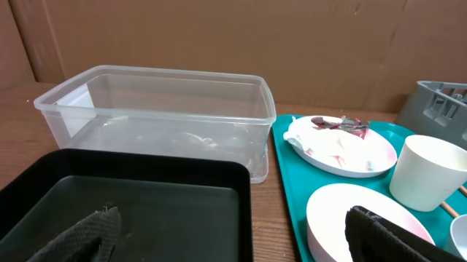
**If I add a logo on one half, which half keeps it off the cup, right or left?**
Left

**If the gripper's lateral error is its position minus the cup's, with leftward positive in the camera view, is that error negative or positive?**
Positive

